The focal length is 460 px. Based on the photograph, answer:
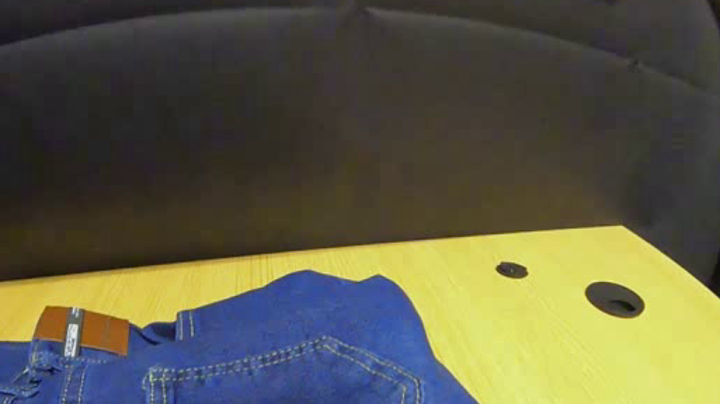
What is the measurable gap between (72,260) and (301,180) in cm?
22.9

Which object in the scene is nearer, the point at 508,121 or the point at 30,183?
the point at 30,183

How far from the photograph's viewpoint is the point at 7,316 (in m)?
0.28

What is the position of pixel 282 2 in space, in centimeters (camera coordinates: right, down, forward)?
(-3.9, -16.6, 29.7)

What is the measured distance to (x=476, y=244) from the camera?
0.44 metres

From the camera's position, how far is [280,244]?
1.310ft

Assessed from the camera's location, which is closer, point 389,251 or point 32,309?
point 32,309

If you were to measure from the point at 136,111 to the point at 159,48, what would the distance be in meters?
0.06

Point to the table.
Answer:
(682, 397)

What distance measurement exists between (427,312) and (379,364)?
125 millimetres

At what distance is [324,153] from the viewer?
1.197 ft

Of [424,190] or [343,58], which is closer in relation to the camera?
[343,58]

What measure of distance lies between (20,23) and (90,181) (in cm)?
16.3

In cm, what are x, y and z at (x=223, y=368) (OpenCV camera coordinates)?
(-6.6, 9.5, 20.5)

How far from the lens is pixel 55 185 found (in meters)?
0.31

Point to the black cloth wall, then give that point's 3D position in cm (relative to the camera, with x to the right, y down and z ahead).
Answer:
(194, 147), at (-12.4, -5.0, 33.2)

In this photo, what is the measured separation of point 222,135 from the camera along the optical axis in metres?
0.33

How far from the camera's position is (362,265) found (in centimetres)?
39.1

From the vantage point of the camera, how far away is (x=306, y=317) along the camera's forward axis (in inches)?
9.78
